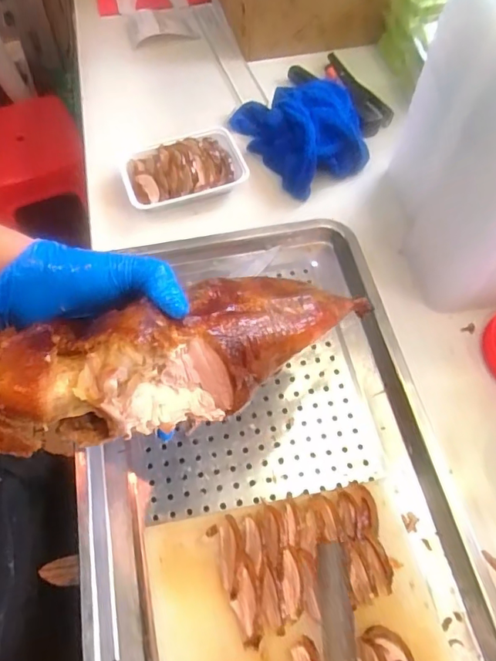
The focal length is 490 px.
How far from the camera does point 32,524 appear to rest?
42.2 cm

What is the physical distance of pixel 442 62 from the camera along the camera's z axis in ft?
1.720

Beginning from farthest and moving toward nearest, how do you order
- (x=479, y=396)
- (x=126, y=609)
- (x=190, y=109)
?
(x=190, y=109) → (x=479, y=396) → (x=126, y=609)

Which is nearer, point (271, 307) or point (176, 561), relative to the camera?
point (271, 307)

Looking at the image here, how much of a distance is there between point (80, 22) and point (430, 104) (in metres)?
0.659

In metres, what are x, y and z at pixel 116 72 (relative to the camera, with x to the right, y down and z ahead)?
(-0.227, -0.440, 0.805)

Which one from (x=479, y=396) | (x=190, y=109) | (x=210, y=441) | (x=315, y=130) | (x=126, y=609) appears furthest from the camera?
(x=190, y=109)

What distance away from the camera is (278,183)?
27.94 inches

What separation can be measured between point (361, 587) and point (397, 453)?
5.09 inches

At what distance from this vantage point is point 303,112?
65.6 centimetres

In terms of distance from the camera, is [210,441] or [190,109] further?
[190,109]

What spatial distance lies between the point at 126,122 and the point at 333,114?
0.346 metres

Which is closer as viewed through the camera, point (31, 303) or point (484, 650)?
point (31, 303)

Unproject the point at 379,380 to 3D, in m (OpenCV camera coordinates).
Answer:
(0.131, 0.050, 0.525)

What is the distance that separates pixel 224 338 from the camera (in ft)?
1.035

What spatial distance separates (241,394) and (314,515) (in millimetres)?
173

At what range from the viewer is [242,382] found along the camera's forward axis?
0.328 m

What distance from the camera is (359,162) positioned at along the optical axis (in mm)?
673

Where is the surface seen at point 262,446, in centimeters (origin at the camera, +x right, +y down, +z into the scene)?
(1.1, 11.5, 50.0)

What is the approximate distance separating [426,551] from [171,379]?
0.980 ft

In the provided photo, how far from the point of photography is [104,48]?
2.694ft

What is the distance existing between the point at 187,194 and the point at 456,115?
315mm

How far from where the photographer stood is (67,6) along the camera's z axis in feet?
4.248
